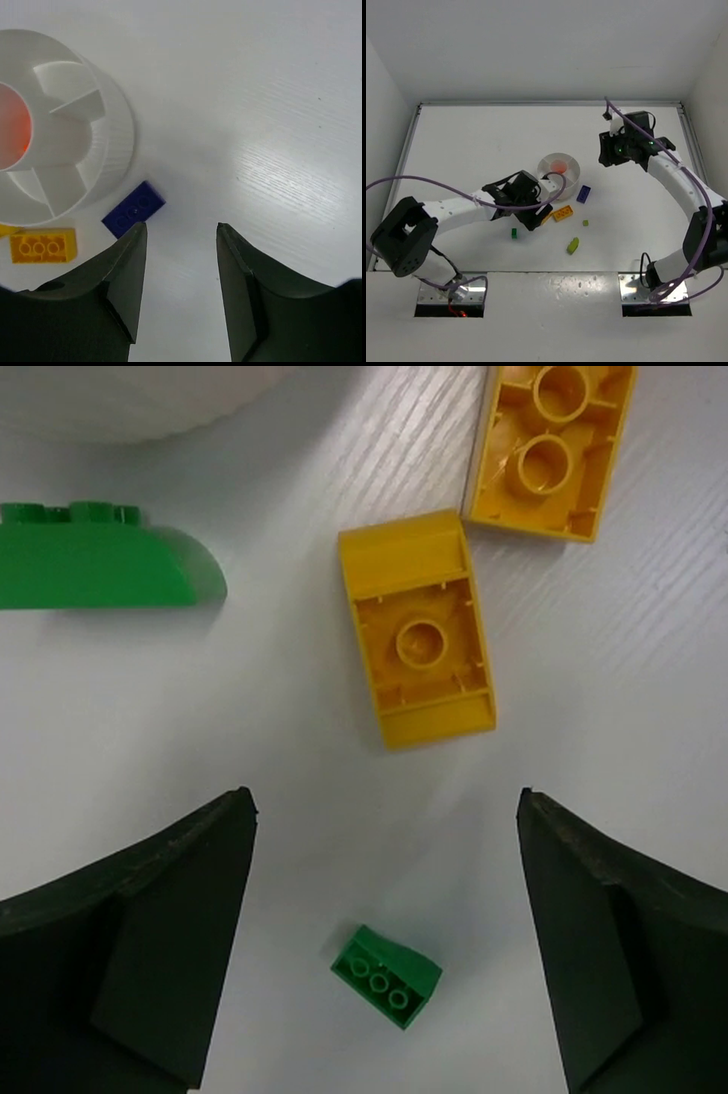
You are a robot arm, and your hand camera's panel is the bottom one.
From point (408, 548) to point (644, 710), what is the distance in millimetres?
88

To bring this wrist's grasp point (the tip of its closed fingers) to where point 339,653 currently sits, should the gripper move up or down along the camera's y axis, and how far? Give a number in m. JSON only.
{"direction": "up", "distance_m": 0.041}

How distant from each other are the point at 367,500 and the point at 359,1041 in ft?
0.604

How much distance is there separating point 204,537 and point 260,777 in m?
0.071

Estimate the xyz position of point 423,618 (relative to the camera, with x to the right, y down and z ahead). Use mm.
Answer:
(15, -28, 150)

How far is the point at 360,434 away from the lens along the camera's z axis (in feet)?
0.514

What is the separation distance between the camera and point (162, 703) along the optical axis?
181 millimetres

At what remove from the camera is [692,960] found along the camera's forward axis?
0.185ft

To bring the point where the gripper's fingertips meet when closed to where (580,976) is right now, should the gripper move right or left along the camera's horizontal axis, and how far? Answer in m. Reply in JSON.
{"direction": "right", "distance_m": 0.031}

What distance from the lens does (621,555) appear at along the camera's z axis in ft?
0.532

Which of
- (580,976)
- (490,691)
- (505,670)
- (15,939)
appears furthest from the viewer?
(505,670)

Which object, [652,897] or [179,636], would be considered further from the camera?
[179,636]

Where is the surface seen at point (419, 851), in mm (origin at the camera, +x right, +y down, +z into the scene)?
(18, 39, 192)

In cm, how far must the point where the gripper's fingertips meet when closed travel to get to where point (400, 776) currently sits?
3.6

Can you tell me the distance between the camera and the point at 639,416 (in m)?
0.152

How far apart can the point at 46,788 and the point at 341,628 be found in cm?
10.5

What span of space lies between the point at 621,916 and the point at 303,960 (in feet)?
0.497

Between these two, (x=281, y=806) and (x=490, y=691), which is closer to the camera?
(x=490, y=691)

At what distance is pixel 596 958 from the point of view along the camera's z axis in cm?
8.7

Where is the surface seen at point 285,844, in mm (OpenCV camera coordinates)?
(-25, 37, 193)

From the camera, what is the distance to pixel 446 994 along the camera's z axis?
8.20 inches

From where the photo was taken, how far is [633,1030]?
7.2 centimetres

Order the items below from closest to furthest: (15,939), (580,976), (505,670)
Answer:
(15,939) → (580,976) → (505,670)

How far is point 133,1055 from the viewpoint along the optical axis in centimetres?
8.8

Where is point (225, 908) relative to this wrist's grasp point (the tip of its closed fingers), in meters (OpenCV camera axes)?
(-0.035, 0.019, -0.020)

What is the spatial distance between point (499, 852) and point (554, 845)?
8.3 cm

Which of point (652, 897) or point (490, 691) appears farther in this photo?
point (490, 691)
